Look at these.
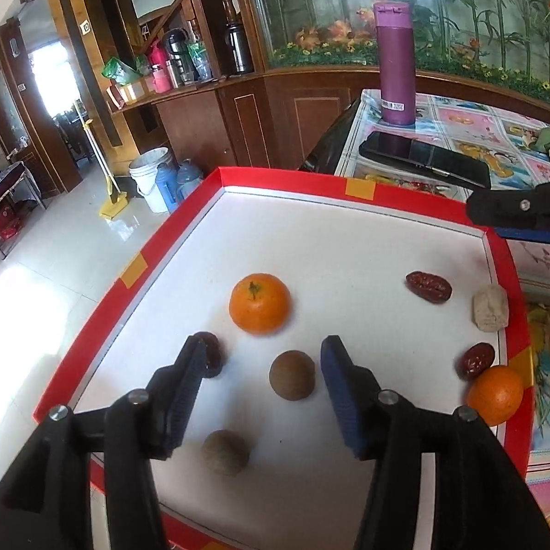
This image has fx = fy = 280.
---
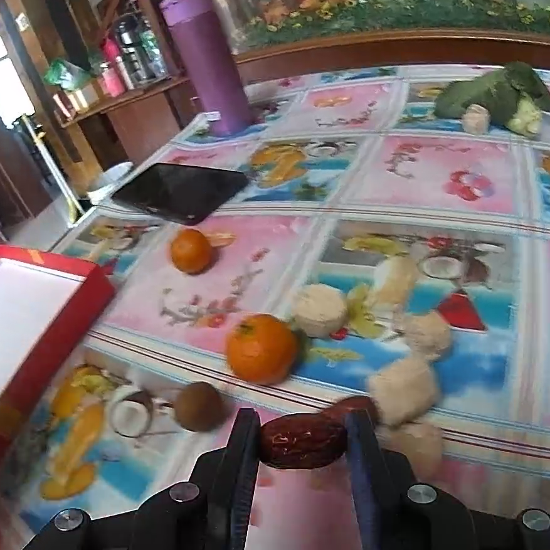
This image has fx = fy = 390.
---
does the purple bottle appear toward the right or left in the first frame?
right
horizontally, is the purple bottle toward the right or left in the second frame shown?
left
